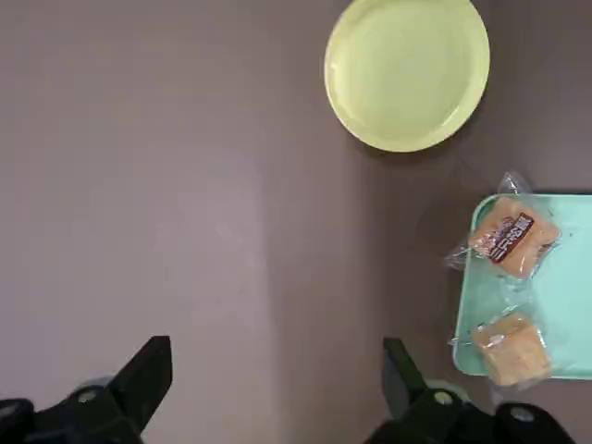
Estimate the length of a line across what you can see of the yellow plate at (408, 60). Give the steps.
Physical size: about 18.5 cm
Opposite edges: (325, 75), (487, 75)
Apparent size = 487 - 325 = 162 px
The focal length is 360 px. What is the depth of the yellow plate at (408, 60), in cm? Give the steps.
Distance = focal length * physical size / apparent size = 360 * 18.5 / 162 = 41.1 cm
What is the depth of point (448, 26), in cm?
40.5
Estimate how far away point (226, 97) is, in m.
0.441
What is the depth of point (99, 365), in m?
0.549
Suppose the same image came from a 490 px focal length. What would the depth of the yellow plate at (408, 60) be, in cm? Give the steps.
Distance = focal length * physical size / apparent size = 490 * 18.5 / 162 = 56.0 cm
